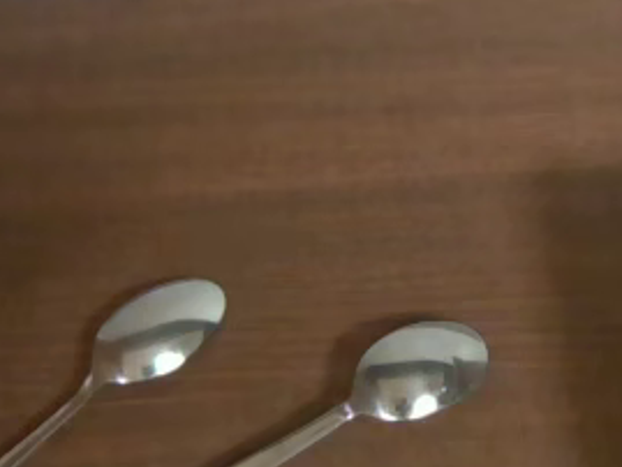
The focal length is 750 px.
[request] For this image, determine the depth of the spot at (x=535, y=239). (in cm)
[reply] 35.5 cm
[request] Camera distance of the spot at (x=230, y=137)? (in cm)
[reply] 41.0 cm
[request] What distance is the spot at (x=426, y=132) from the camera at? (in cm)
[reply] 39.2 cm
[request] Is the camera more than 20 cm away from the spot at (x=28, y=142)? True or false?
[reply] True
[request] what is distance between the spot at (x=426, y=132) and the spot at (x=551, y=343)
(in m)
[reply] 0.130 m
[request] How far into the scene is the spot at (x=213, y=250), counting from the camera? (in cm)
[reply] 38.2 cm
